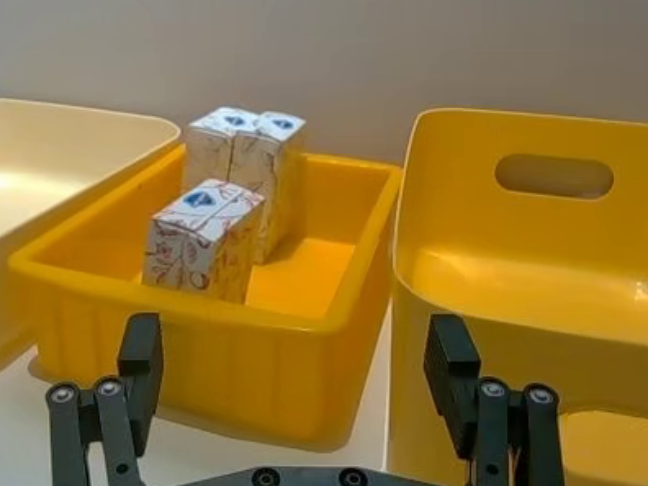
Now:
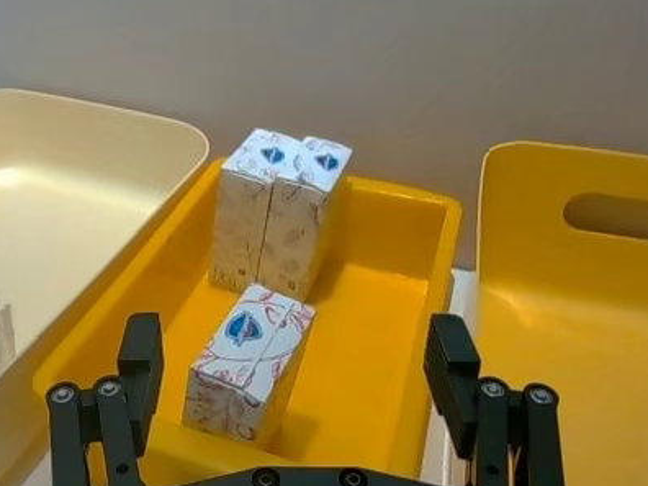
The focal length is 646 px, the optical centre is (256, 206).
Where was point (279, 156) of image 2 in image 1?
[240, 121]
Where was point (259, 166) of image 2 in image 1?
[222, 125]
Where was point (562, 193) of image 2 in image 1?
[492, 156]
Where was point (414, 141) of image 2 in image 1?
[361, 121]
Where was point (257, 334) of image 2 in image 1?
[211, 203]
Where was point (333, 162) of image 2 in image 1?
[287, 125]
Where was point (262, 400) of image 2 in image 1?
[212, 240]
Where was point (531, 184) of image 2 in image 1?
[462, 147]
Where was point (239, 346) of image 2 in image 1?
[194, 207]
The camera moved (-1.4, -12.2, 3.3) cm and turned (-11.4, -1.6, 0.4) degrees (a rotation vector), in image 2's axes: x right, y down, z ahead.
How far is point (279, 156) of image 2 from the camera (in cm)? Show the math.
Same point in image 1: (240, 121)
Lens distortion: small
With the camera's turn undone = (240, 121) rotated by (11.4, 1.6, -0.4) degrees = (257, -15)
Shift in y = -15 - 156 = -171 px
Pixels from centre = -15 - 206 = -221 px
Depth = (focal length * move down - pixels from centre * move ahead) / shift = (646 * (-12.2) - (-221) * 3.3) / (-171) = (-7881.2 - (-729.3)) / (-171) = -7151.9 / (-171) = 41.8 cm
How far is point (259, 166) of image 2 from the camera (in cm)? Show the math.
Same point in image 1: (222, 125)
Lens distortion: small
With the camera's turn undone = (222, 125) rotated by (11.4, 1.6, -0.4) degrees = (238, -10)
Shift in y = -10 - 166 = -176 px
Pixels from centre = -10 - 206 = -216 px
Depth = (focal length * move down - pixels from centre * move ahead) / shift = (646 * (-12.2) - (-216) * 3.3) / (-176) = (-7881.2 - (-712.8)) / (-176) = -7168.4 / (-176) = 40.7 cm
